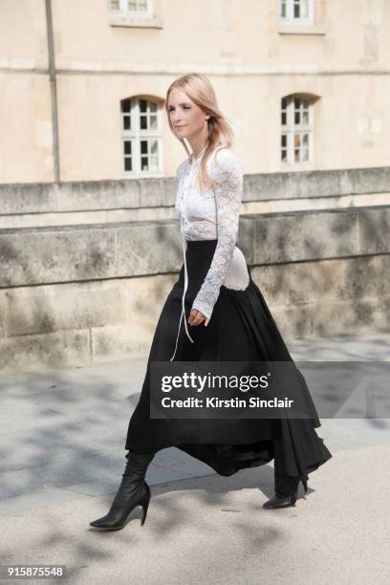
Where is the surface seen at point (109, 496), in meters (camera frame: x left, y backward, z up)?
(0.38, -5.24, -0.91)

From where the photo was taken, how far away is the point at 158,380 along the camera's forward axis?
15.8 ft

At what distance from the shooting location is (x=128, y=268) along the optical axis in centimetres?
854

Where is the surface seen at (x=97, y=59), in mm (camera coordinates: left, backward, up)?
(2189, -26141, 5199)

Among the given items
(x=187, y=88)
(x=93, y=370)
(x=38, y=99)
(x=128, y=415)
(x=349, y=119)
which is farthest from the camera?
(x=349, y=119)

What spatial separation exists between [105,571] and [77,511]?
759mm

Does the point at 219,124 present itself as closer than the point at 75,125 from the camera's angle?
Yes

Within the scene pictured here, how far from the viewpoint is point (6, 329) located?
8031mm

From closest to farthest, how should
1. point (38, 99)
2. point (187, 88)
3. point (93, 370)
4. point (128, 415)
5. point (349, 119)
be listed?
point (187, 88) < point (128, 415) < point (93, 370) < point (38, 99) < point (349, 119)

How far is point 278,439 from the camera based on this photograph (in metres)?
4.95

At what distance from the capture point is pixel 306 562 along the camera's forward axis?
4.34 meters

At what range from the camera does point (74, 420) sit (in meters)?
6.85

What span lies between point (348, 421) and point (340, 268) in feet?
9.92

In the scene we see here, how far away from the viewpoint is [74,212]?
16.2 m

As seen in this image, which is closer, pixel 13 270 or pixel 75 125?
pixel 13 270

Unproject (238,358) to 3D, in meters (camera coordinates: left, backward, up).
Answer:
(-0.18, -4.95, -0.28)

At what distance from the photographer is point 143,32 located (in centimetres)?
2700

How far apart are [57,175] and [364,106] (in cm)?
926

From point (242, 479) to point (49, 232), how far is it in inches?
125

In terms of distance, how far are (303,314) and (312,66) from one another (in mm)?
21154

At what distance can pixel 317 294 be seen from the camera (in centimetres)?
952

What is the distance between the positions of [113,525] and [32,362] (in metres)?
3.54

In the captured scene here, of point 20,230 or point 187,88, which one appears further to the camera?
point 20,230
